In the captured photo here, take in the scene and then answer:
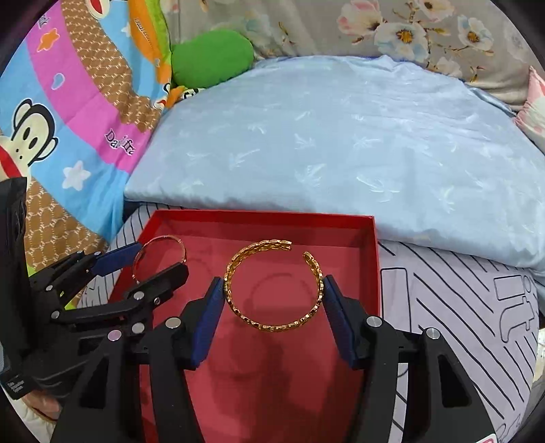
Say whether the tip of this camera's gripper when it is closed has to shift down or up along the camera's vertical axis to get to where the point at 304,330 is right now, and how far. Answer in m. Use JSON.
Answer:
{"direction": "down", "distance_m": 0.049}

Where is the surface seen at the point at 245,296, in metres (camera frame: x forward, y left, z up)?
(0.193, 0.027, -0.063)

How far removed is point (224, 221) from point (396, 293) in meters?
0.18

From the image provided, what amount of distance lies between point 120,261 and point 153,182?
0.17 metres

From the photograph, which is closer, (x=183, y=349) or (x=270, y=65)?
(x=183, y=349)

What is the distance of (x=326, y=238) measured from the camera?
0.656 ft

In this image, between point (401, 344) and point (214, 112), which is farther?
point (214, 112)

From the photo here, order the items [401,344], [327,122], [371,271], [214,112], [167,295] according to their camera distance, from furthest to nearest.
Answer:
[214,112] → [327,122] → [371,271] → [167,295] → [401,344]

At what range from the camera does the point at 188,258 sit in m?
0.23

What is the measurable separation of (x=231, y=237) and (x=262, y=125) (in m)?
0.20

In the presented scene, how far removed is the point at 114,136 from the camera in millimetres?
353

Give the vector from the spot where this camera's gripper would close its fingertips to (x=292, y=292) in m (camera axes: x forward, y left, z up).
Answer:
(0.057, -0.016, -0.021)

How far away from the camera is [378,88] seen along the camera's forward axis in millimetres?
385

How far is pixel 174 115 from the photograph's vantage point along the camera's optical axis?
479mm

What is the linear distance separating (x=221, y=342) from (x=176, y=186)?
0.676 ft

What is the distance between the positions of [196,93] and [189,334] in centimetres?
80.0

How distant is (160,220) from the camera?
230mm

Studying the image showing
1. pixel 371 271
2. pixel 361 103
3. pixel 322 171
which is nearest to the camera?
pixel 371 271

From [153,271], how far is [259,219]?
0.14 meters

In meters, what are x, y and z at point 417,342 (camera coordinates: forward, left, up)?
(0.060, -0.057, -0.045)

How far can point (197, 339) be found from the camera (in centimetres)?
6.8

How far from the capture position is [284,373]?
0.14m

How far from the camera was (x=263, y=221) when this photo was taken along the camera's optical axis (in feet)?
0.66

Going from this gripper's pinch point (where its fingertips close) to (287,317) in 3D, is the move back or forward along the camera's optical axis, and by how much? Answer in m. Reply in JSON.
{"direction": "forward", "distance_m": 0.044}

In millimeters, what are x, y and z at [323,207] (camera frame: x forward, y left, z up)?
(202, -48, 22)

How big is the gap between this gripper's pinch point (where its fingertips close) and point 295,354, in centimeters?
7.3
